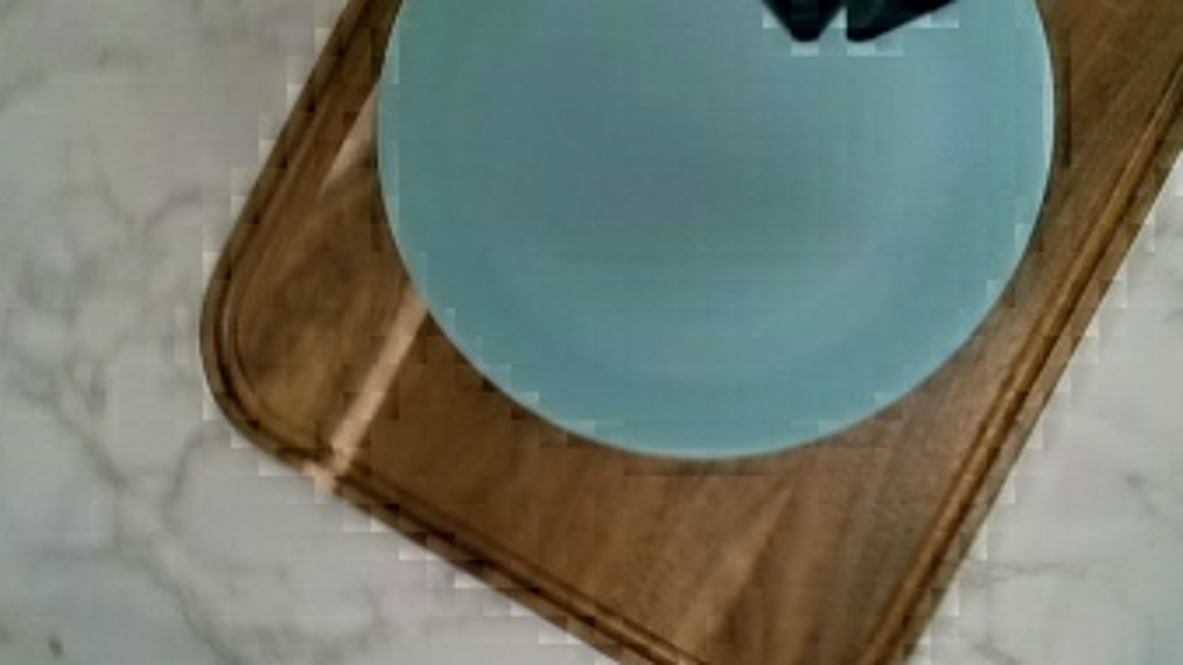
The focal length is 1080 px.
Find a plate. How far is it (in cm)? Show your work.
Pixel: (715, 211)
Endpoints: (378, 107), (1017, 263)
Size in the image = sqrt((1017 - 378)**2 + (263 - 107)**2) = 658 px
Physical size ~ 24.9 cm
Distance from the camera = focal length * physical size / size in the image = 1080 * 24.9 / 658 = 40.9 cm
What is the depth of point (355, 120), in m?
0.455
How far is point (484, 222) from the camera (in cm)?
43.0
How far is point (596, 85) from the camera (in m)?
0.430
